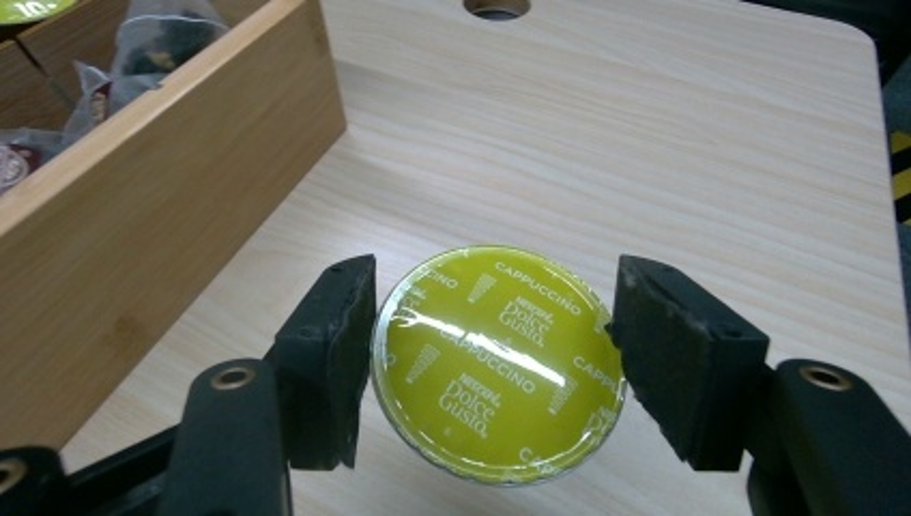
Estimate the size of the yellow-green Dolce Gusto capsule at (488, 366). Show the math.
True size ≈ 4.5 cm
Edges: (372, 366), (619, 366)
Apparent size = 619 − 372 = 247 px
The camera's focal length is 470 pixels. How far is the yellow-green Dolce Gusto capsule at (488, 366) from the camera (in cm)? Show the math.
Distance from the camera = focal length × true size / apparent size = 470 × 4.5 / 247 = 8.6 cm
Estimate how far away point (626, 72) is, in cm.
29.2
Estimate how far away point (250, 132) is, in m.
0.191
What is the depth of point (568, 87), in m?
0.283
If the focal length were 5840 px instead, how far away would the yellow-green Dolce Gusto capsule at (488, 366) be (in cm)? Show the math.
Distance from the camera = focal length × true size / apparent size = 5840 × 4.5 / 247 = 106.4 cm
